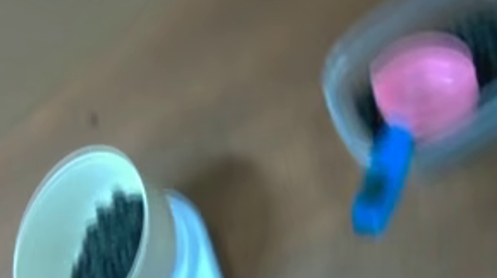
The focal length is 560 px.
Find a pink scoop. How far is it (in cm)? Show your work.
Pixel: (423, 71)
Opposite edges: (375, 98), (475, 74)
Size in the image = √((475 − 375)² + (98 − 74)²) = 103 px
Physical size ≈ 7.4 cm
Distance = focal length × physical size ÷ size in the image = 560 × 7.4 ÷ 103 = 40.2 cm
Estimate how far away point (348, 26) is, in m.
0.543
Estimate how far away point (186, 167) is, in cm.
59.2
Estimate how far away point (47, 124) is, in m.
0.751
